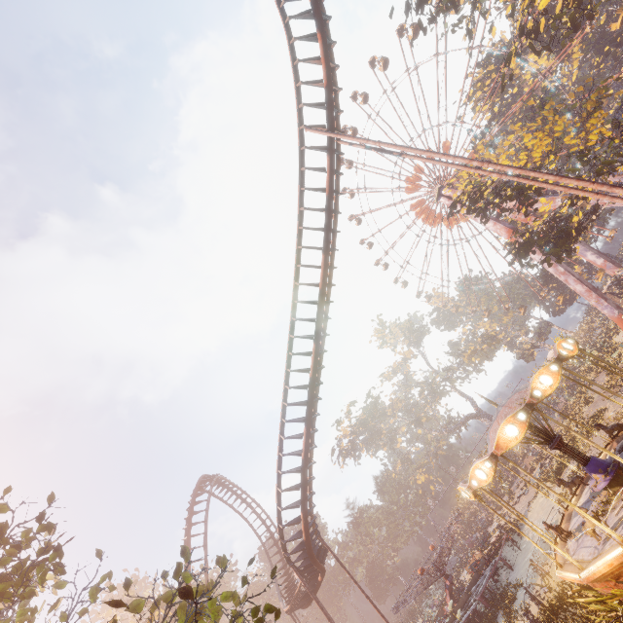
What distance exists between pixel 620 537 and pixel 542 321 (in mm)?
80345

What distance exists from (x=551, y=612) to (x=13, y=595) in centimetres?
1877

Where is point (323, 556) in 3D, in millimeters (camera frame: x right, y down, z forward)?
(788, 15854, 20172)

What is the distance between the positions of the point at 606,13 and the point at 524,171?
64.1 m

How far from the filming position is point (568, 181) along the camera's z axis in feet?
26.3

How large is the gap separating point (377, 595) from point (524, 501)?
156ft

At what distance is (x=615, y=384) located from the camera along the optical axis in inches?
1073

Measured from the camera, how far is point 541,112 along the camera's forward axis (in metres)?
23.0

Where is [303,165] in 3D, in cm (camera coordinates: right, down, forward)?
(-38, -676, 1447)

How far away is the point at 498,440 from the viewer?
1041cm

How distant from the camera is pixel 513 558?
22984mm

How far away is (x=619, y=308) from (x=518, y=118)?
48922 millimetres

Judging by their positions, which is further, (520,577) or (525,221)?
(525,221)

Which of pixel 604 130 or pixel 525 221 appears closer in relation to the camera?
pixel 604 130

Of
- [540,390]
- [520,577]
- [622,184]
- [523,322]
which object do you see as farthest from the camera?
[523,322]

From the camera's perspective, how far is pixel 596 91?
21922 mm

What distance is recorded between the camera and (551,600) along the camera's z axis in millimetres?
13289

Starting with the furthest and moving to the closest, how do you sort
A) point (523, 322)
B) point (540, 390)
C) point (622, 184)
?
1. point (523, 322)
2. point (622, 184)
3. point (540, 390)

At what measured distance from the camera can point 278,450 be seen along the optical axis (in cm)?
1652

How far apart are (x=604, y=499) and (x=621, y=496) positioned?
120cm

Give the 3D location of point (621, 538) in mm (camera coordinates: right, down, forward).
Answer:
(8647, 6339, 8688)

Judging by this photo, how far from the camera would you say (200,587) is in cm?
418
